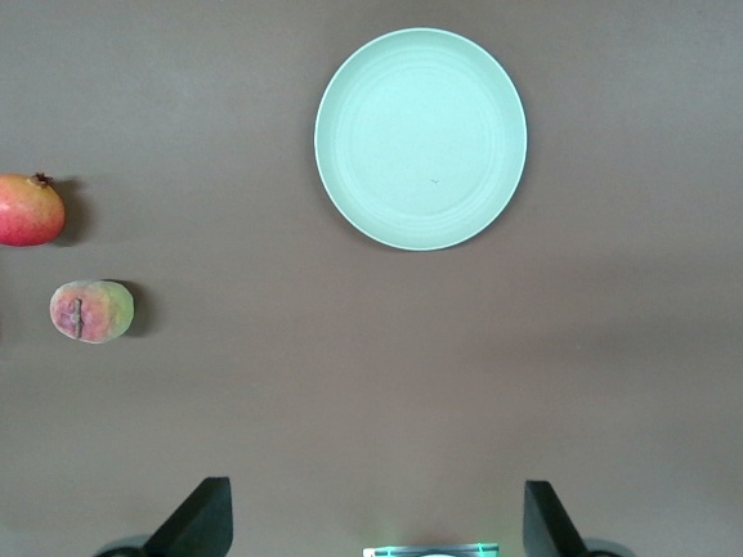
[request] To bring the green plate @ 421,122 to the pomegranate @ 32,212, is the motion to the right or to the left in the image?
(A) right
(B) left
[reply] (B)
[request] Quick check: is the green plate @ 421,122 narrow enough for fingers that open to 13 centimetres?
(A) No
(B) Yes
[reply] (A)
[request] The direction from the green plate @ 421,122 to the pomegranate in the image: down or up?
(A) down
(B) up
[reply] (A)
